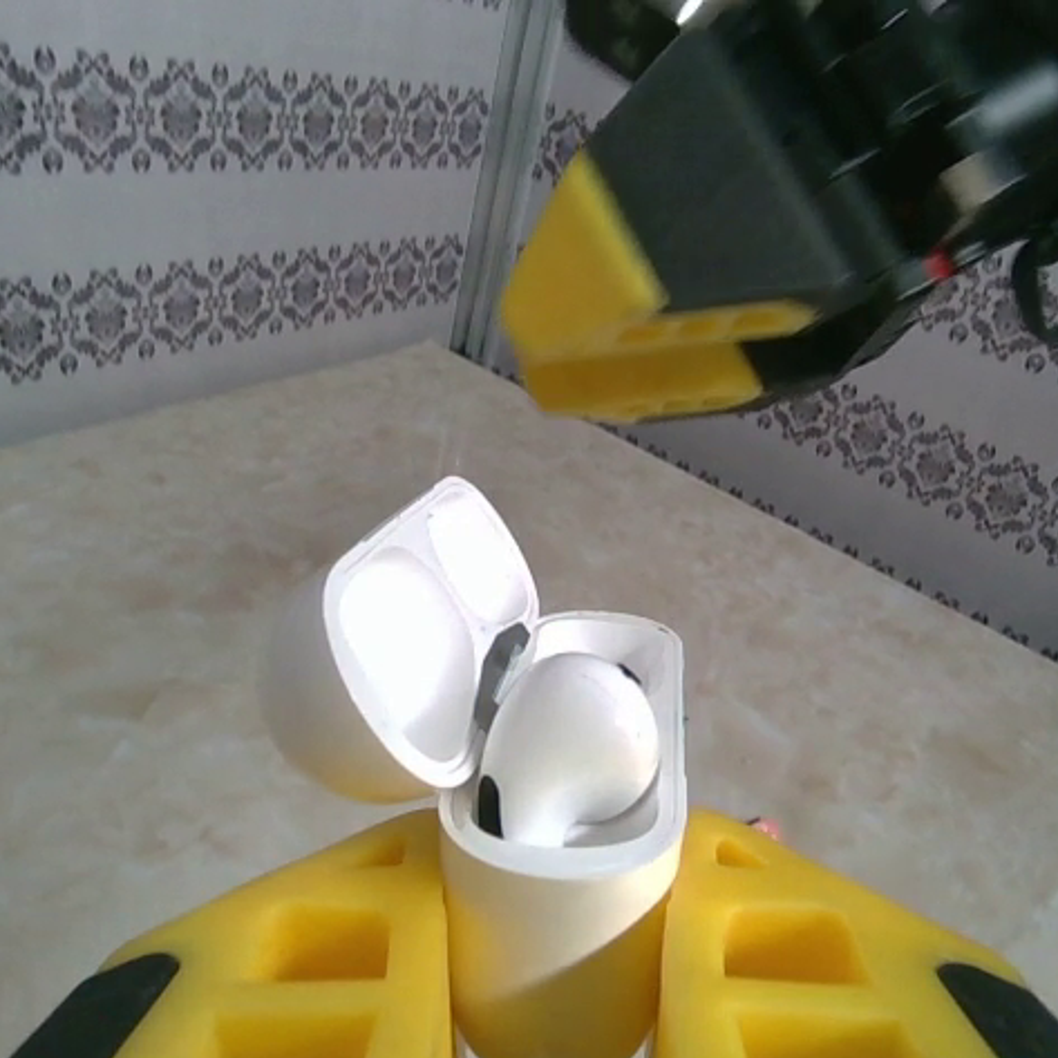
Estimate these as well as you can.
The seated white earbud at [567, 752] measures 1.6 cm across.
The depth at the lid at [403, 649] is 8.0 cm.
The white charging case at [560, 893] lies at roughly 6.8 cm from the camera.
The real-world distance between the white charging case at [560, 893] and the seated white earbud at [567, 752] is approximately 1.1 cm.
